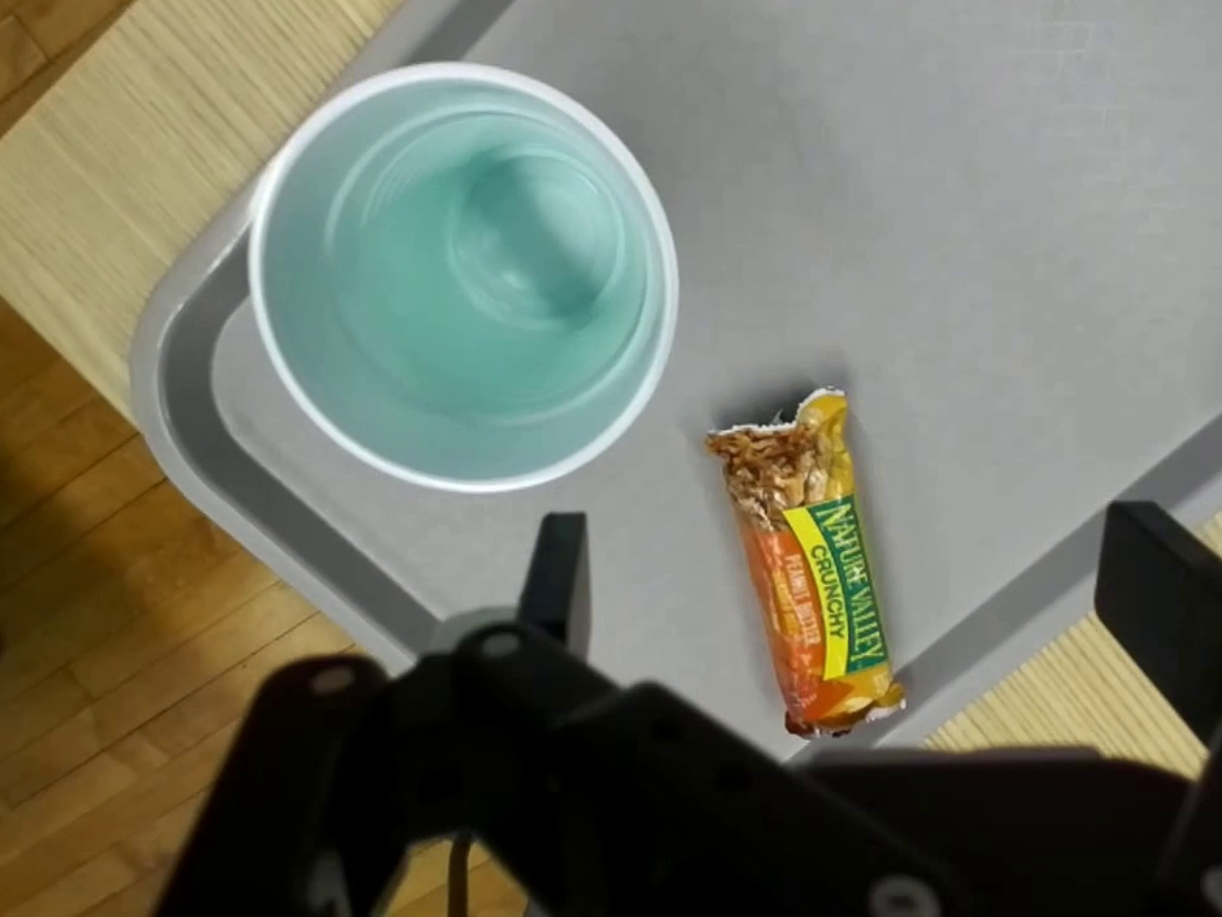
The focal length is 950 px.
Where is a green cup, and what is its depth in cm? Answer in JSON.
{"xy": [463, 279], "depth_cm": 32.0}
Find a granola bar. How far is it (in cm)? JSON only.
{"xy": [804, 592], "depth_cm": 32.6}
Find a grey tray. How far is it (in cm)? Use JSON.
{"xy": [997, 239], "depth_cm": 31.9}
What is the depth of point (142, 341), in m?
0.315
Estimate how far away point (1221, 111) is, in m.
0.307
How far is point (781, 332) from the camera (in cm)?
32.8
